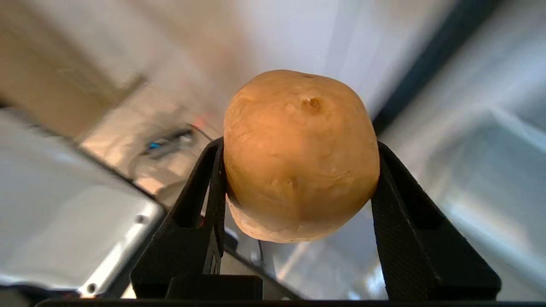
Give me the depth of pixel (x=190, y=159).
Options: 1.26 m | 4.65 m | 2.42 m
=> 1.26 m
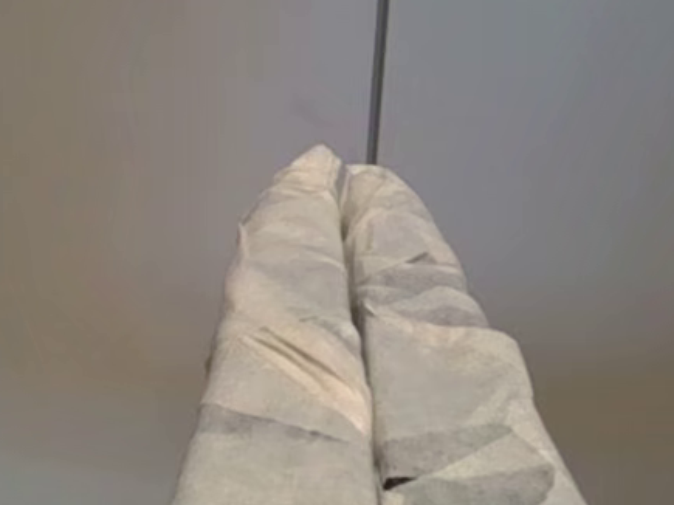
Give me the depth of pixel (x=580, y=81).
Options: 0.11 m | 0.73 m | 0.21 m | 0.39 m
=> 0.39 m
